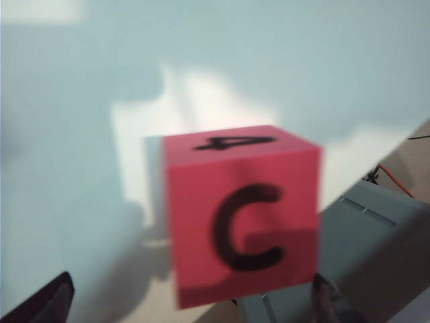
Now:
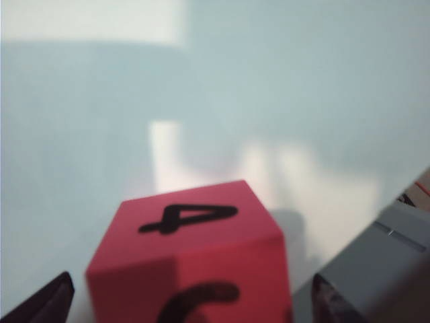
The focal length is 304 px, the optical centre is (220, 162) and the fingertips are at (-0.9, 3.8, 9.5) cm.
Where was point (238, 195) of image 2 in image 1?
[269, 133]
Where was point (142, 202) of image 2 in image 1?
[183, 136]
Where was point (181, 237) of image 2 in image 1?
[235, 151]
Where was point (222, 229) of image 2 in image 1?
[268, 147]
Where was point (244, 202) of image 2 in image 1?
[278, 135]
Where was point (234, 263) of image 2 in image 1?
[281, 168]
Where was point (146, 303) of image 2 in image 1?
[210, 196]
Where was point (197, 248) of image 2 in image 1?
[253, 155]
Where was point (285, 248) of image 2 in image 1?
[319, 160]
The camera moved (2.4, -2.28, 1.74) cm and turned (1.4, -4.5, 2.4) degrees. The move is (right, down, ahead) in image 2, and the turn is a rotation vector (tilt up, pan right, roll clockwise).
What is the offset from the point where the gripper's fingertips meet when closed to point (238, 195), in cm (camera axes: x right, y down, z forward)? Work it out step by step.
Same point in image 1: (269, 133)
Lens distortion: small
With the camera's turn undone = (269, 133) rotated by (-1.4, 4.5, -2.4) degrees = (293, 138)
Shift in y = 138 - 195 = -57 px
Pixels from centre = 138 - 162 = -24 px
Depth = (focal length * move down - pixels from centre * move ahead) / shift = (304 * (-2.28) - (-24) * 1.74) / (-57) = (-693.12 - (-41.76)) / (-57) = -651.36 / (-57) = 11.4 cm
Right of the camera = (x - centre x) * depth / focal length = (238 - 220) * 11.4 / 304 = 0.7 cm
Down from the camera = (y - centre y) * depth / focal length = (195 - 162) * 11.4 / 304 = 1.2 cm
From the fingertips = (right, down, depth) - fingertips = (0.7, 1.2, 11.4) - (-0.9, 3.8, 9.5) = (1.6, -2.6, 1.9) cm
Between the fingers? no
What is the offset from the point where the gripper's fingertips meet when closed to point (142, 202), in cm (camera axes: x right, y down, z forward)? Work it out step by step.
Same point in image 1: (183, 136)
Lens distortion: small
With the camera's turn undone = (183, 136) rotated by (-1.4, 4.5, -2.4) degrees = (206, 145)
Shift in x = 206 - 142 = 64 px
Pixels from centre = 206 - 220 = -14 px
Depth = (focal length * move right - pixels from centre * move ahead) / shift = (304 * 2.4 - (-14) * 1.74) / 64 = (729.6 - (-24.36)) / 64 = 753.96 / 64 = 11.8 cm
Right of the camera = (x - centre x) * depth / focal length = (142 - 220) * 11.8 / 304 = -3.0 cm
Down from the camera = (y - centre y) * depth / focal length = (202 - 162) * 11.8 / 304 = 1.6 cm
From the fingertips = (right, down, depth) - fingertips = (-3.0, 1.6, 11.8) - (-0.9, 3.8, 9.5) = (-2.1, -2.2, 2.3) cm
Between the fingers? no
